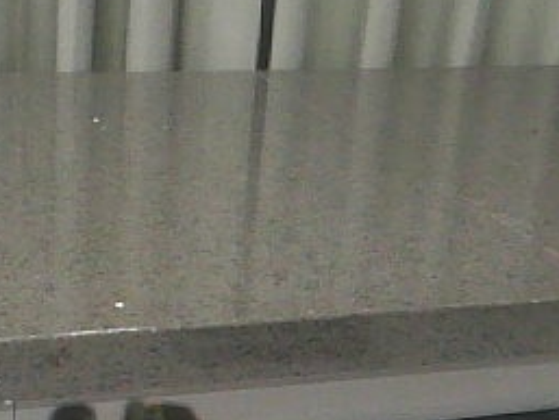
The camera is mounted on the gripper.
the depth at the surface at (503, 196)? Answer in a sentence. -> Judging by eye, the surface at (503, 196) is 33.7 in from the camera.
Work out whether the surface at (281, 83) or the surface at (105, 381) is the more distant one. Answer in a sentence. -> Of the surface at (281, 83) and the surface at (105, 381), the camera is farther from the surface at (281, 83).
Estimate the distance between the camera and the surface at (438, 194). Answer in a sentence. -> Seen from the camera, the surface at (438, 194) lies at a depth of 33.4 in.
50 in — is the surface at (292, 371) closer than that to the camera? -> yes
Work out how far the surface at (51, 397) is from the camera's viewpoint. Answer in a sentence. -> Relative to the camera, the surface at (51, 397) sits at a depth of 22.5 in.
